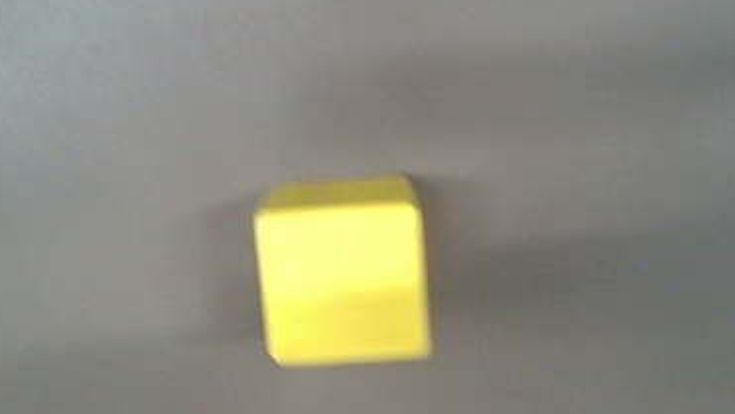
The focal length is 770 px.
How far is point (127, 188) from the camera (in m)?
0.28
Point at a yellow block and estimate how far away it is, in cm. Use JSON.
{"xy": [339, 245], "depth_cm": 22.6}
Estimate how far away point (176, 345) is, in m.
0.29
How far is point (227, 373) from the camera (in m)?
0.29
